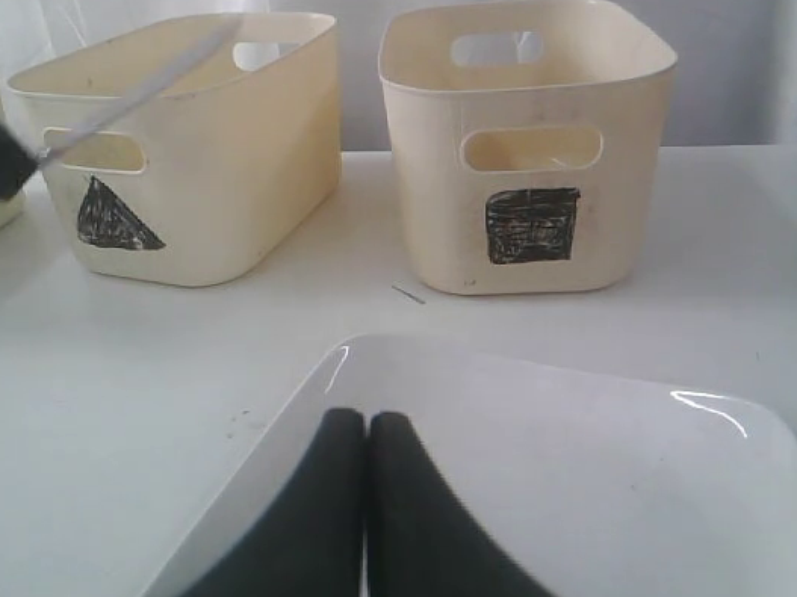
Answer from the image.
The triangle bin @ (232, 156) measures 9 in across.
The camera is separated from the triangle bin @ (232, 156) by 19 in.
